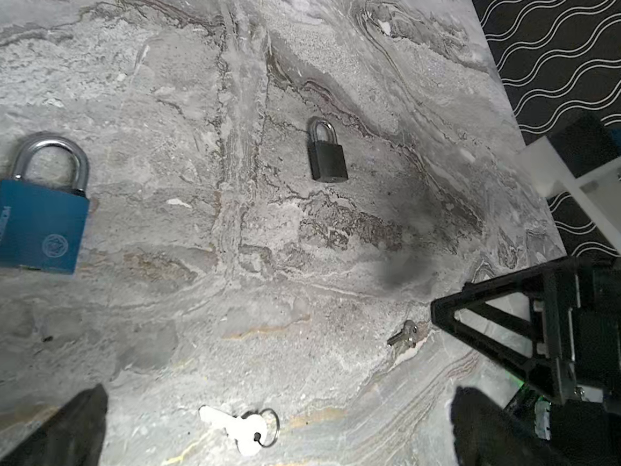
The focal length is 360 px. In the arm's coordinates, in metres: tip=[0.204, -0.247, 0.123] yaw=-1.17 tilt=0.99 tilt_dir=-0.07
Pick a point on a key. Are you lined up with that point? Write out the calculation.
Key: at (248, 430)
Going straight down, the gripper lands at: (148, 391)
Offset right in the picture ≈ 0.059 m
Offset up in the picture ≈ -0.022 m
Picture right, in the arm's axes = (cos(yaw), sin(yaw)) = (cos(-1.17), sin(-1.17)) = (0.390, -0.921)
Picture up, in the arm's axes = (-sin(yaw), cos(yaw)) = (0.921, 0.390)
Move = offset right × picture right + offset up × picture up = 0.059 × (0.390, -0.921) + (-0.022) × (0.921, 0.390) = (0.003, -0.063) m
Target = tip + move = (0.204, -0.247) + (0.003, -0.063) = (0.207, -0.310) m
Length of the move = √(0.003² + (-0.063)²) = 0.063 m
Lined up (within 0.02 m)? 0.063 ≥ 0.02, so no
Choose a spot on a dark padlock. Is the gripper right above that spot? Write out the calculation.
Dark padlock: at (327, 163)
Going straight down, the gripper lands at: (148, 391)
Offset right in the picture ≈ 0.117 m
Offset up in the picture ≈ 0.148 m
Picture right, in the arm's axes = (cos(yaw), sin(yaw)) = (cos(-1.17), sin(-1.17)) = (0.390, -0.921)
Picture up, in the arm's axes = (-sin(yaw), cos(yaw)) = (0.921, 0.390)
Move = offset right × picture right + offset up × picture up = 0.117 × (0.390, -0.921) + 0.148 × (0.921, 0.390) = (0.182, -0.050) m
Target = tip + move = (0.204, -0.247) + (0.182, -0.050) = (0.386, -0.297) m
Length of the move = √(0.182² + (-0.050)²) = 0.189 m
Lined up (within 0.02 m)? 0.189 ≥ 0.02, so no
